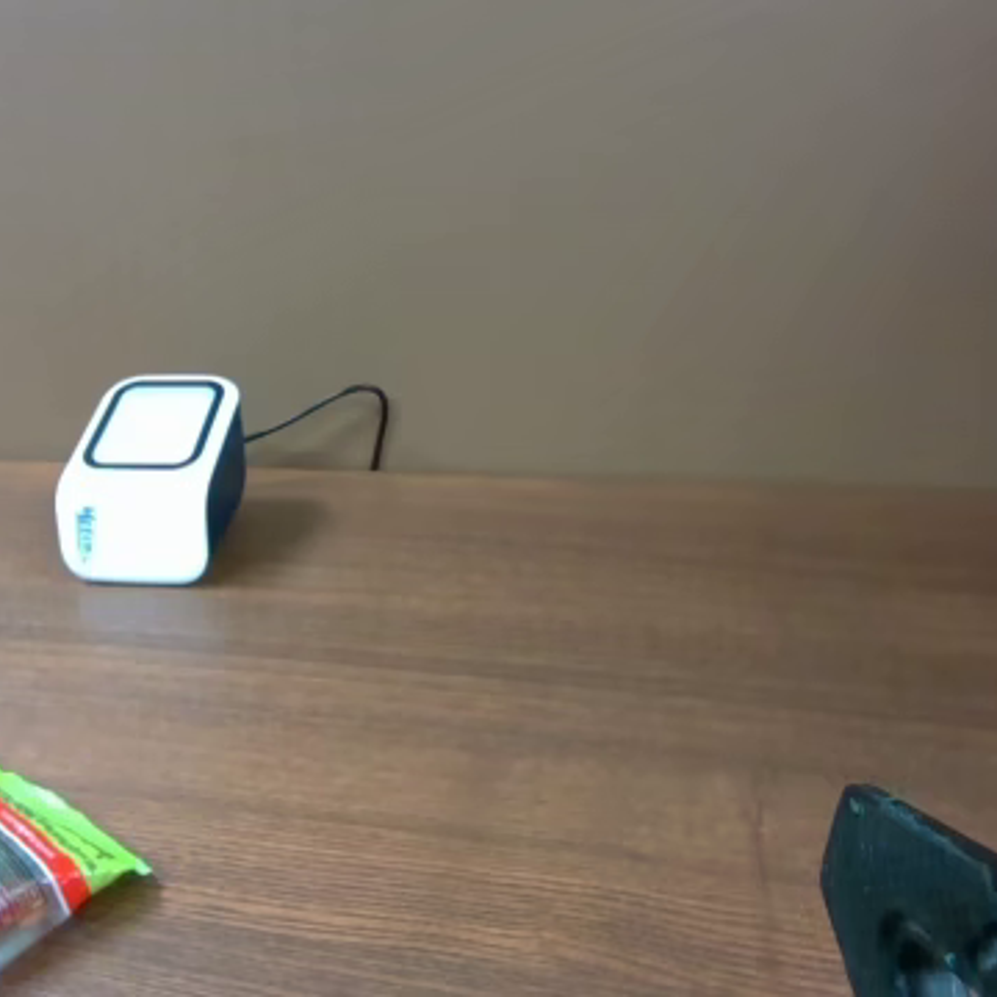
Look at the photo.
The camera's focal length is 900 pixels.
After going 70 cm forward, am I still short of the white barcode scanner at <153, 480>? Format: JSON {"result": false}
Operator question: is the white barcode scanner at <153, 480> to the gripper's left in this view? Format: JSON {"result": true}
